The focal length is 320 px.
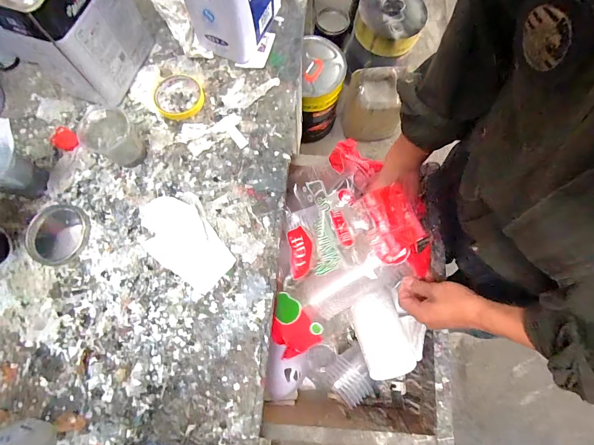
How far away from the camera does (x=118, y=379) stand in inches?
17.70

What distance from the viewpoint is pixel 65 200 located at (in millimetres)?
515

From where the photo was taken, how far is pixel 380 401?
0.654 metres

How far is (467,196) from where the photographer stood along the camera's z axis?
0.384 m

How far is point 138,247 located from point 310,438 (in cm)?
40.6

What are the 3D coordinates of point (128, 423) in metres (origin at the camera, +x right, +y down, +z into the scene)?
(-0.227, 0.271, 0.431)

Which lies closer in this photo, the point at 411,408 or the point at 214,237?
the point at 214,237

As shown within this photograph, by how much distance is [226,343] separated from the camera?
0.465m

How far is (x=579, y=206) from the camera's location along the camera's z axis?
0.714ft

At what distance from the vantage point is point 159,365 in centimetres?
45.2

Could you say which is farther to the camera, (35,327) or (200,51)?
(200,51)

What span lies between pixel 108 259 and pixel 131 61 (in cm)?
34.0

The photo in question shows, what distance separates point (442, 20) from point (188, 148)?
1.729m

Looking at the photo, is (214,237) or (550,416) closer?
(214,237)

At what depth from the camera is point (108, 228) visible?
50.1 centimetres

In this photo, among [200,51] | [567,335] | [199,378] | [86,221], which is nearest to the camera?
[567,335]

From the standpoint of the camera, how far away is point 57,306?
477 millimetres

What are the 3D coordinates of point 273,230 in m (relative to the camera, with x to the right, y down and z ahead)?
(-0.038, 0.013, 0.512)

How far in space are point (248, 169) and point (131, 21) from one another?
0.331 m

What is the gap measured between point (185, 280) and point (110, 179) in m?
0.216

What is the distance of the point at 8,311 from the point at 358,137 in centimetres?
120.5

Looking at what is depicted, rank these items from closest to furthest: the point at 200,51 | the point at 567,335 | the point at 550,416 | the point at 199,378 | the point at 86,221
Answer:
the point at 567,335, the point at 199,378, the point at 86,221, the point at 200,51, the point at 550,416

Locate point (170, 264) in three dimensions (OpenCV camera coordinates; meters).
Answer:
(-0.192, 0.064, 0.484)
